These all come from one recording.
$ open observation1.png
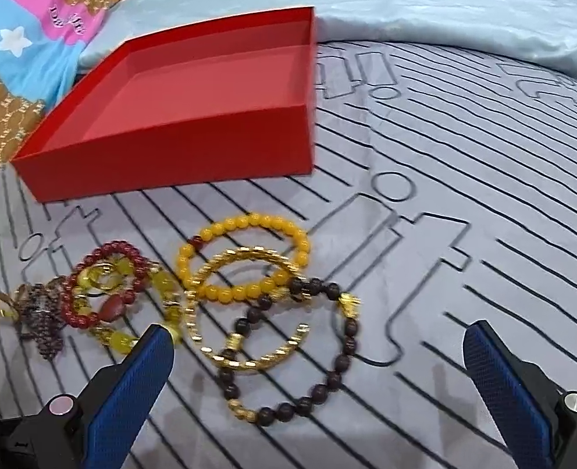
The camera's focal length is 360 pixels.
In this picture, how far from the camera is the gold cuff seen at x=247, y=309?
~17.2 cm
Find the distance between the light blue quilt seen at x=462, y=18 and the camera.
~33.5 cm
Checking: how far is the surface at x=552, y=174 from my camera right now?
~19.7 cm
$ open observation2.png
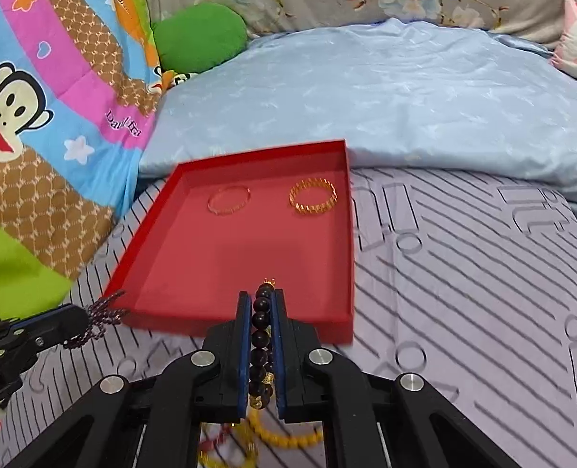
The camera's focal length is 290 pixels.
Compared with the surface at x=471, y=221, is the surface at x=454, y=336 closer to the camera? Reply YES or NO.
YES
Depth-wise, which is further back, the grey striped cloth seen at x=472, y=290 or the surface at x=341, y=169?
the surface at x=341, y=169
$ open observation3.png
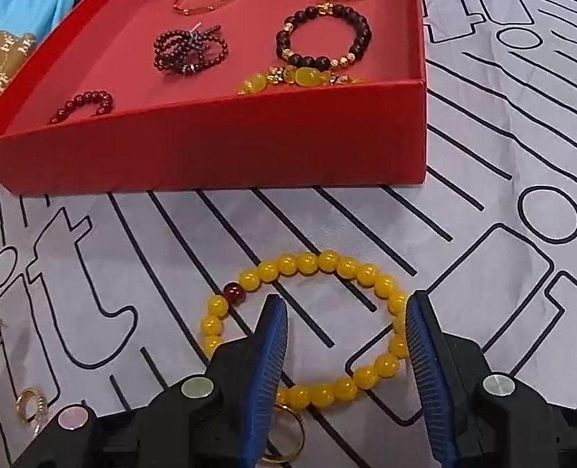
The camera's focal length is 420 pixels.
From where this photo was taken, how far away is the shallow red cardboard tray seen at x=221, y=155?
~16.0 cm
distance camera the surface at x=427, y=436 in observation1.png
~12.0 cm
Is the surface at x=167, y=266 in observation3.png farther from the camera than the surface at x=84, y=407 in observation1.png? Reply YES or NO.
YES
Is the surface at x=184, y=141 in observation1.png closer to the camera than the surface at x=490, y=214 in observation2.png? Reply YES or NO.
YES
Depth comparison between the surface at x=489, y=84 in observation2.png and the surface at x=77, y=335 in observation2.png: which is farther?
the surface at x=489, y=84 in observation2.png
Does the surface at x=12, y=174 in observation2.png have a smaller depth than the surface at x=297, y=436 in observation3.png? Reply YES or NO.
NO
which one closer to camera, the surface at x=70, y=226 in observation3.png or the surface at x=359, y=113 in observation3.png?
the surface at x=359, y=113 in observation3.png
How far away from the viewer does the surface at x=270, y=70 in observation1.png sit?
~33.9 cm
